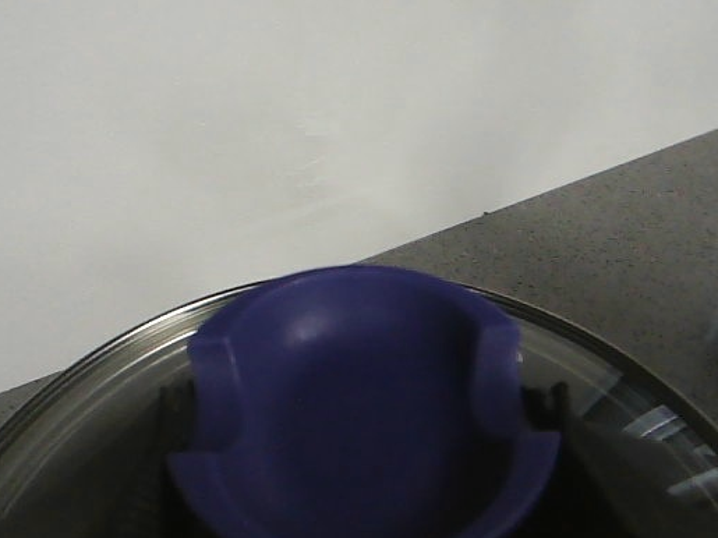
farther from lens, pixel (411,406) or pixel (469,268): pixel (469,268)
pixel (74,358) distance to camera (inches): 15
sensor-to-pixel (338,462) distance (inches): 4
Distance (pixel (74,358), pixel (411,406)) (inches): 13
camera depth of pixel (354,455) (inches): 4
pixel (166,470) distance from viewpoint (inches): 4
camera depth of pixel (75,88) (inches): 13
